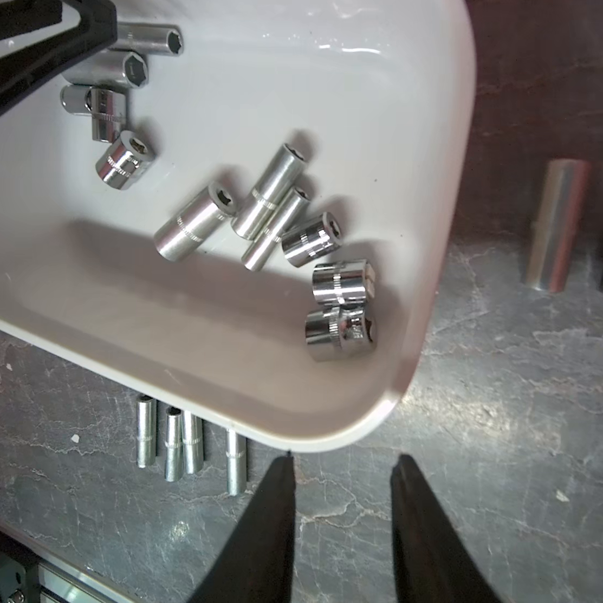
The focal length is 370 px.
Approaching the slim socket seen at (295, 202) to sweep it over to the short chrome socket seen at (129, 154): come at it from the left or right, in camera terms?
Right

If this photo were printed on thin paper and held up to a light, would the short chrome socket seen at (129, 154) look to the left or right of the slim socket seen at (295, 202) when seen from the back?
Right

